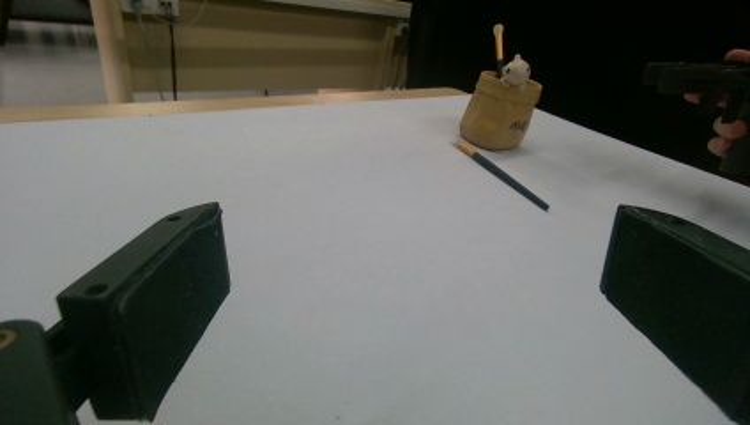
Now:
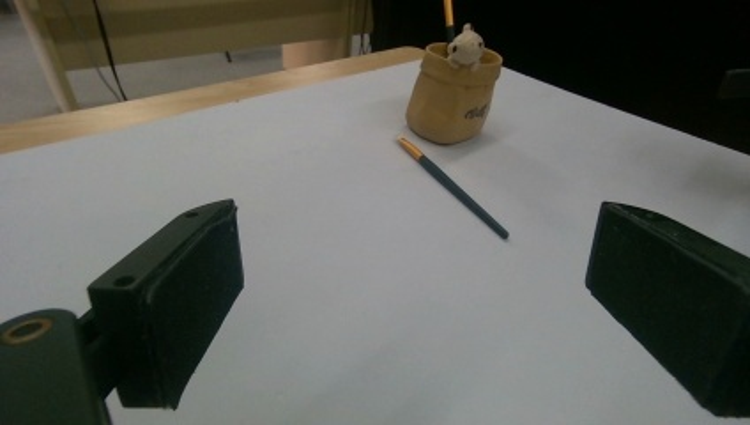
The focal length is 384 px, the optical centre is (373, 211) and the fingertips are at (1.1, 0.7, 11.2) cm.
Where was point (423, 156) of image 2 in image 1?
[476, 153]
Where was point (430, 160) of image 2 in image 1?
[483, 156]
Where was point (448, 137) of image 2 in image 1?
[495, 143]
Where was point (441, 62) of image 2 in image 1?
[494, 82]
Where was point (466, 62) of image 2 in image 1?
[515, 83]
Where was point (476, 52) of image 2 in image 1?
[525, 74]
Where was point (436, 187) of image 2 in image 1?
[488, 176]
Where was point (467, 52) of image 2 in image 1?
[518, 74]
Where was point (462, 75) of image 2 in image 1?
[511, 92]
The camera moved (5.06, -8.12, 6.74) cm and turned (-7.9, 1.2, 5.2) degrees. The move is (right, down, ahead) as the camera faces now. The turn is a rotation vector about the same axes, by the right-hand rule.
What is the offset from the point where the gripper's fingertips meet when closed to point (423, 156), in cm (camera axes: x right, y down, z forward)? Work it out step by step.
Match in image 1: (476, 153)
Lens distortion: small
With the camera's turn undone = (476, 153) rotated by (7.9, -1.2, -5.2) degrees = (462, 89)
Parallax in y = 89 - 156 = -67 px
Pixels from centre = 89 - 211 = -122 px
Depth = (focal length * move down - pixels from centre * move ahead) / parallax = (384 * (-8.12) - (-122) * 6.74) / (-67) = (-3118.08 - (-822.28)) / (-67) = -2295.8 / (-67) = 34.3 cm
Right of the camera = (x - centre x) * depth / focal length = (423 - 373) * 34.3 / 384 = 4.5 cm
Down from the camera = (y - centre y) * depth / focal length = (156 - 211) * 34.3 / 384 = -4.9 cm
From the fingertips = (right, down, depth) - fingertips = (4.5, -4.9, 34.3) - (1.1, 0.7, 11.2) = (3.4, -5.6, 23.1) cm
Between the fingers? no
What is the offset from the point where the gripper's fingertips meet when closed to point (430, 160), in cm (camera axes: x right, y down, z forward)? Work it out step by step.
Match in image 1: (483, 156)
Lens distortion: small
With the camera's turn undone = (483, 156) rotated by (7.9, -1.2, -5.2) degrees = (470, 91)
Parallax in y = 91 - 160 = -69 px
Pixels from centre = 91 - 211 = -120 px
Depth = (focal length * move down - pixels from centre * move ahead) / parallax = (384 * (-8.12) - (-120) * 6.74) / (-69) = (-3118.08 - (-808.8)) / (-69) = -2309.28 / (-69) = 33.5 cm
Right of the camera = (x - centre x) * depth / focal length = (430 - 373) * 33.5 / 384 = 5.0 cm
Down from the camera = (y - centre y) * depth / focal length = (160 - 211) * 33.5 / 384 = -4.4 cm
From the fingertips = (right, down, depth) - fingertips = (5.0, -4.4, 33.5) - (1.1, 0.7, 11.2) = (3.9, -5.1, 22.3) cm
Between the fingers? no
